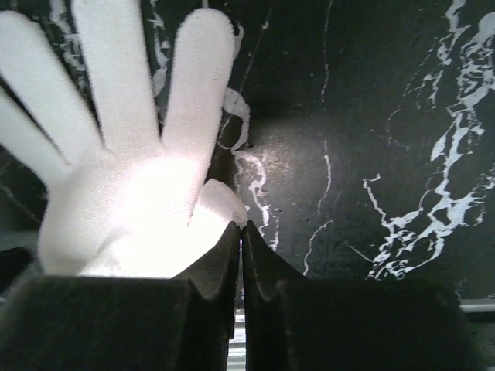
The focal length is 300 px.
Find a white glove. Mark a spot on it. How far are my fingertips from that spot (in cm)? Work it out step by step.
Where the fingertips would meet: pixel (242, 228), depth ≈ 14.9 cm
White glove: pixel (124, 185), depth ≈ 17.1 cm
Ahead = object depth − fingertip depth = 17.1 − 14.9 = 2.2 cm
Right of the fingertips ≈ -6.7 cm
Down from the fingertips ≈ -2.1 cm
Straight-line distance = √(ahead² + right² + down²) = √(2.2² + (-6.7)² + (-2.1)²) = 7.4 cm
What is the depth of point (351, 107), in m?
0.169
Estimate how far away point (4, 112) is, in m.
0.158
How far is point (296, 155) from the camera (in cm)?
18.3
